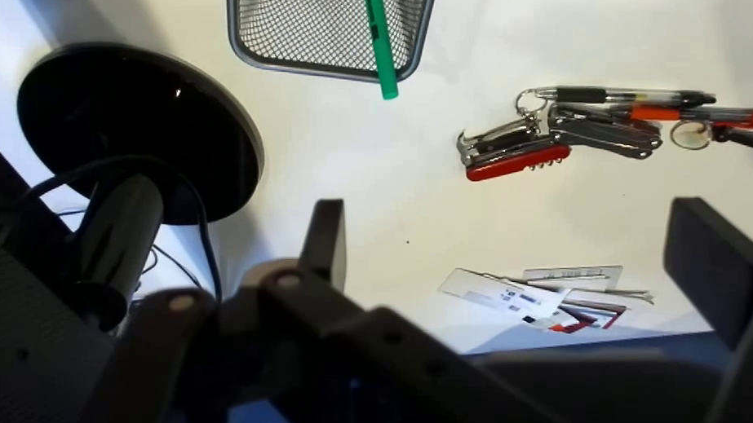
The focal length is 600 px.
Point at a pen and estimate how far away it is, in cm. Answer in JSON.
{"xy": [583, 94], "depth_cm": 45.8}
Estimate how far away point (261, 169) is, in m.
0.533
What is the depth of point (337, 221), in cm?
14.4
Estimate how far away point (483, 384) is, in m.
0.079
